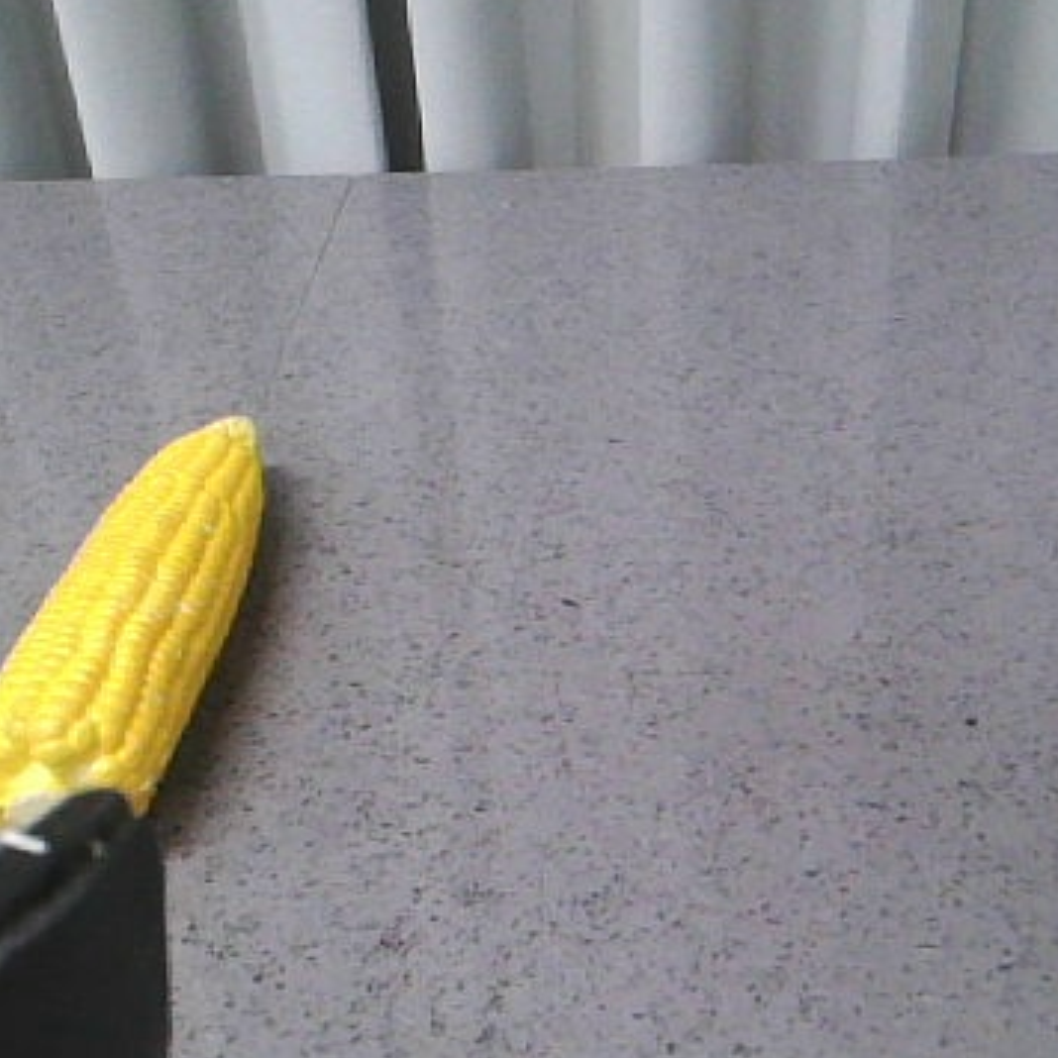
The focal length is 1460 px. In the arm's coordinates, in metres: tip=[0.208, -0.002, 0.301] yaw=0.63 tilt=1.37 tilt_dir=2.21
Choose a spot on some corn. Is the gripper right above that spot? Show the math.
Corn: at (90, 696)
Where the gripper would land: below the image
Gap right in the image ~ -0.139 m
Gap up in the image ~ 0.194 m
Image right, in the arm's axes = (cos(yaw), sin(yaw)) = (cos(0.63), sin(0.63)) = (0.808, 0.589)
Image up, in the arm's axes = (-sin(yaw), cos(yaw)) = (-0.589, 0.808)
Move = gap right * image right + gap up * image up = -0.139 * (0.808, 0.589) + 0.194 * (-0.589, 0.808) = (-0.227, 0.075) m
Target = tip + move = (0.208, -0.002) + (-0.227, 0.075) = (-0.019, 0.073) m
Distance to move = sqrt((-0.227)**2 + 0.075**2) = 0.239 m
Lined up (within 0.02 m)? 0.239 >= 0.02, so no
